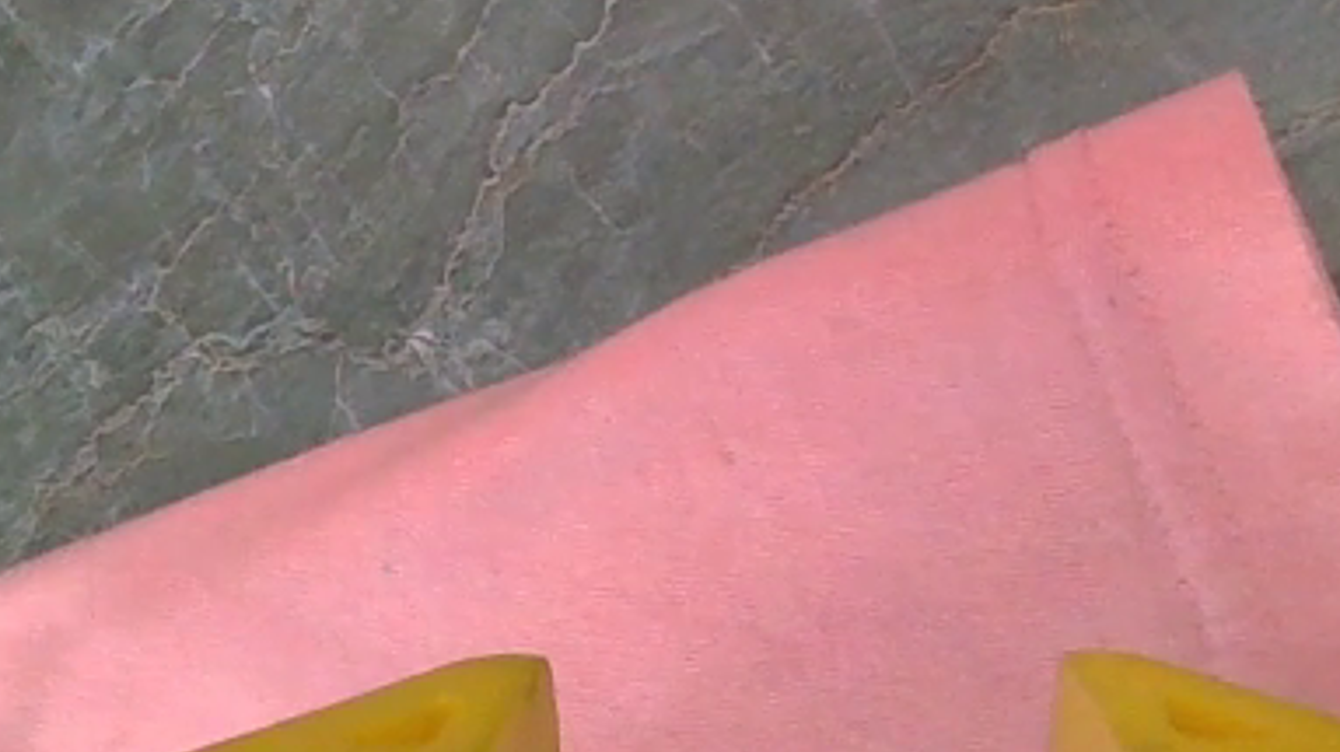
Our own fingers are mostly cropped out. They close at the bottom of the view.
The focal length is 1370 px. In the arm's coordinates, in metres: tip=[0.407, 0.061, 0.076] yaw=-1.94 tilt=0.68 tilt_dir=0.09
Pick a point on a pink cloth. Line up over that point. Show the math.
Pink cloth: pixel (1044, 414)
Going straight down, the gripper lands at: (978, 602)
Offset right in the picture ~ 0.007 m
Offset up in the picture ~ 0.020 m
Picture right, in the arm's axes = (cos(yaw), sin(yaw)) = (cos(-1.94), sin(-1.94)) = (-0.361, -0.933)
Picture up, in the arm's axes = (-sin(yaw), cos(yaw)) = (0.933, -0.361)
Move = offset right * picture right + offset up * picture up = 0.007 * (-0.361, -0.933) + 0.020 * (0.933, -0.361) = (0.016, -0.014) m
Goal = tip + move = (0.407, 0.061) + (0.016, -0.014) = (0.423, 0.047) m
Distance to move = sqrt(0.016**2 + (-0.014)**2) = 0.021 m
Lined up before the move (within 0.02 m)? 0.021 >= 0.02, so no
